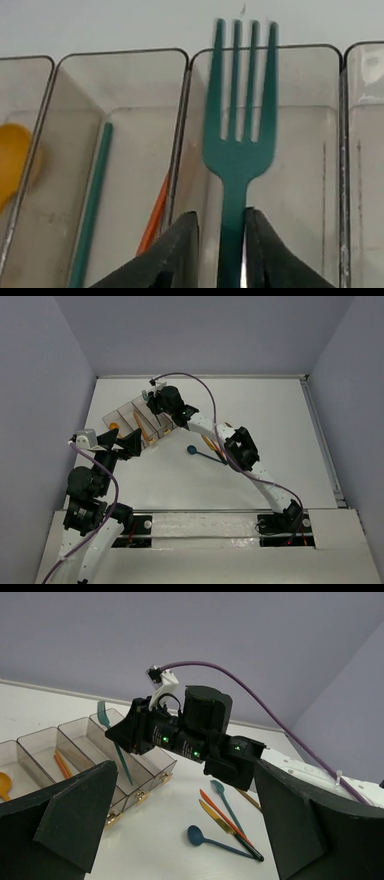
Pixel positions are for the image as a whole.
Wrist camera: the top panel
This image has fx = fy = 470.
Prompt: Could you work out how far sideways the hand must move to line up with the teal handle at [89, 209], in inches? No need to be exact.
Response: left: 3

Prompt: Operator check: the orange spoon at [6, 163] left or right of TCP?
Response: left

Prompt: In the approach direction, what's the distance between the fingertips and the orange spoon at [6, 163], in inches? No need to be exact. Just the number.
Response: 4

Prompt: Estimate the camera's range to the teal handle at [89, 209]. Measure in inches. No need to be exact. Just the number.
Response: 11

